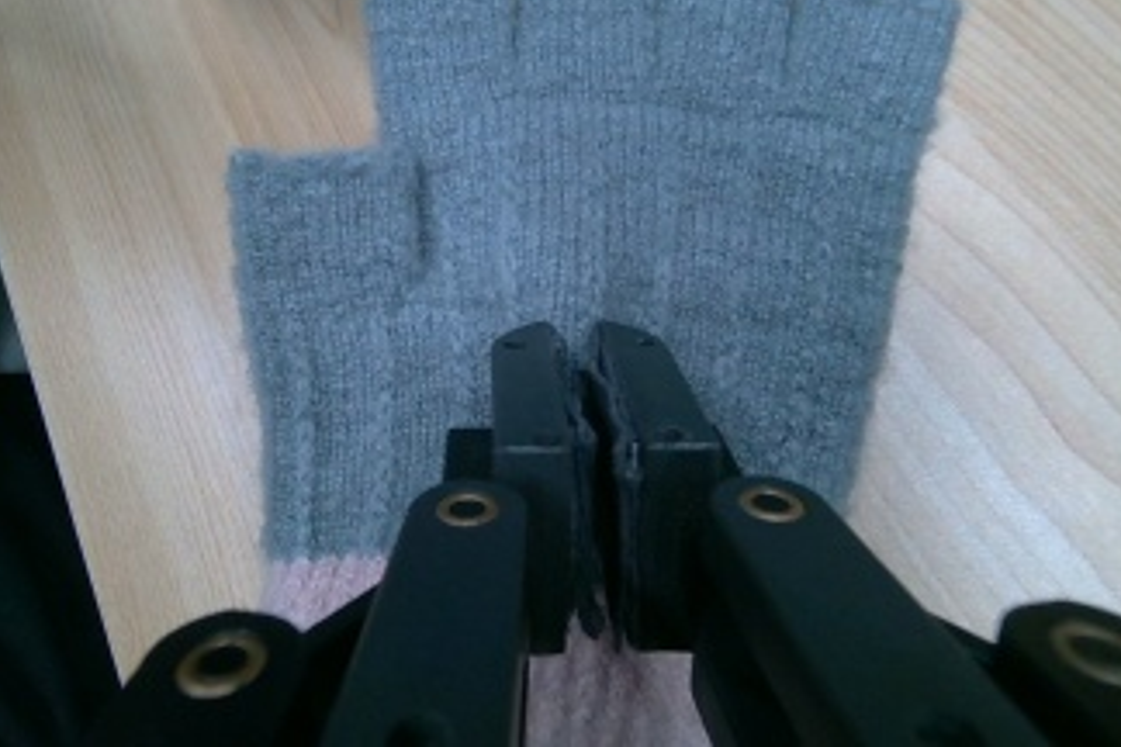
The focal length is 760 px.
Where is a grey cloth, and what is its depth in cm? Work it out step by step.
Position in the image: (638, 167)
Endpoints: (240, 272), (907, 197)
Apparent span = √((907 - 240)² + (272 - 197)²) = 671 px
True span ≈ 9.9 cm
Distance from the camera = focal length · true span / apparent span = 760 · 9.9 / 671 = 11.2 cm
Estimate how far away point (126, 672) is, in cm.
18.3
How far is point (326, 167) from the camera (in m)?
0.10
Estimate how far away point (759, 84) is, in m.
0.12
